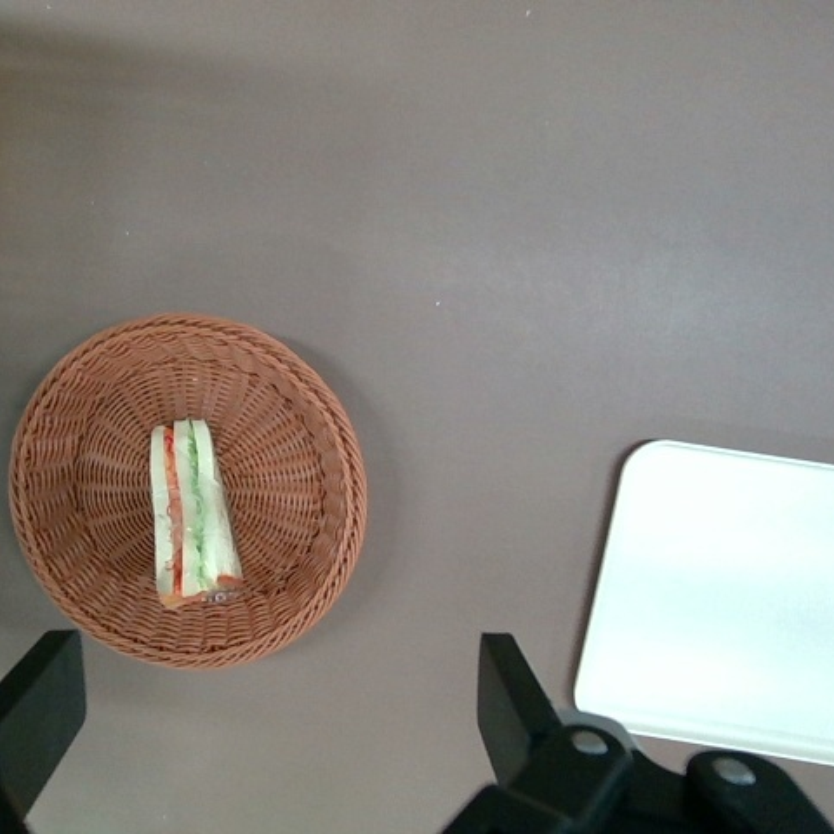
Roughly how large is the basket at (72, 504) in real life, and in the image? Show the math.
Actual span ≈ 29.3 cm
Edge pixels: (9, 491), (365, 491)
Apparent span = 365 − 9 = 356 px
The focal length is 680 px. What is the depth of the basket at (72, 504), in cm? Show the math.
Distance from the camera = focal length × actual span ÷ apparent span = 680 × 29.3 ÷ 356 = 56.0 cm
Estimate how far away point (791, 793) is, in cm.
9.3
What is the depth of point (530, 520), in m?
0.581
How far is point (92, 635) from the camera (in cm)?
56.2
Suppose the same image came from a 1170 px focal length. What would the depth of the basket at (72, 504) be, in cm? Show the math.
Distance from the camera = focal length × actual span ÷ apparent span = 1170 × 29.3 ÷ 356 = 96.3 cm
